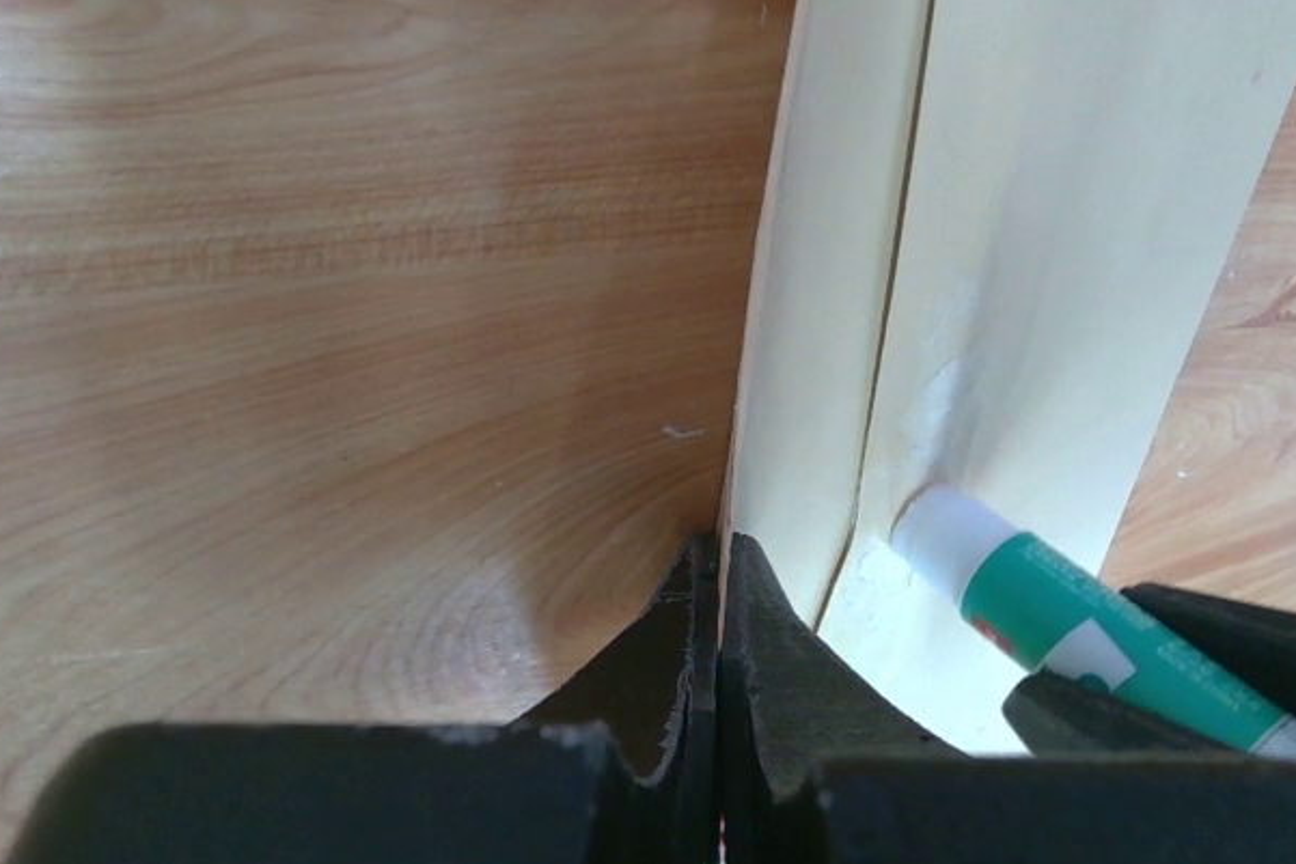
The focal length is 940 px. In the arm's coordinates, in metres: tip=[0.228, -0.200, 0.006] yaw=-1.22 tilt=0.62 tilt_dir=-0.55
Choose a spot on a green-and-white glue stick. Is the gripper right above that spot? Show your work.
Green-and-white glue stick: pixel (1062, 623)
Where the gripper would land: (707, 537)
Offset right in the picture ≈ 0.043 m
Offset up in the picture ≈ -0.007 m
Picture right, in the arm's axes = (cos(yaw), sin(yaw)) = (cos(-1.22), sin(-1.22)) = (0.344, -0.939)
Picture up, in the arm's axes = (-sin(yaw), cos(yaw)) = (0.939, 0.344)
Move = offset right × picture right + offset up × picture up = 0.043 × (0.344, -0.939) + (-0.007) × (0.939, 0.344) = (0.008, -0.043) m
Goal = tip + move = (0.228, -0.200) + (0.008, -0.043) = (0.236, -0.243) m
Distance to move = √(0.008² + (-0.043)²) = 0.044 m
Lined up (within 0.02 m)? 0.044 ≥ 0.02, so no
